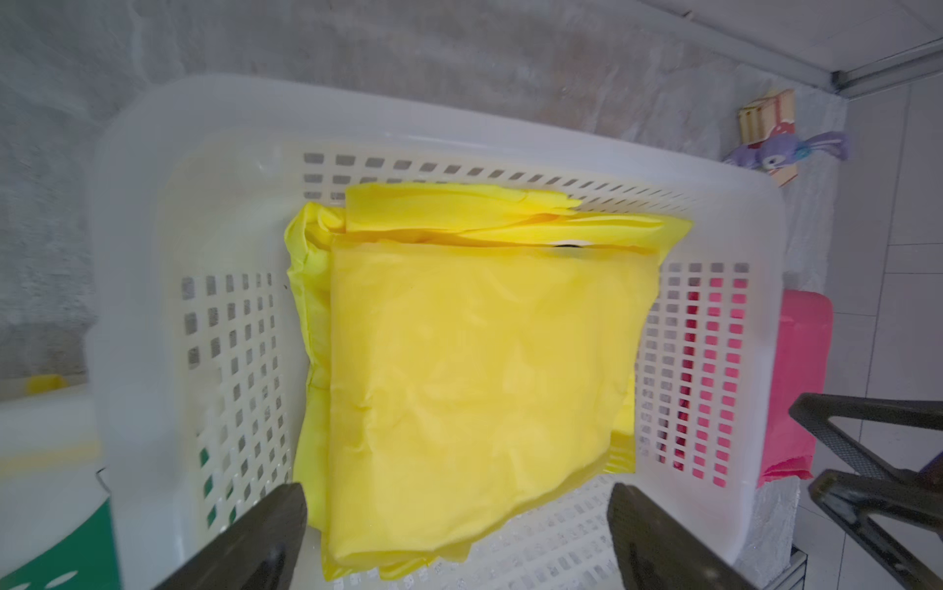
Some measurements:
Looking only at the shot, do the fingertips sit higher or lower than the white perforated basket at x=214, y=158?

lower

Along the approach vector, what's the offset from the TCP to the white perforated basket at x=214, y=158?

3.8 cm

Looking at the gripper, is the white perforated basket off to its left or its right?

left

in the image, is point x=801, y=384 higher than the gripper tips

yes

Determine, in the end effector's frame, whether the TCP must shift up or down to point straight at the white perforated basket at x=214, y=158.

up

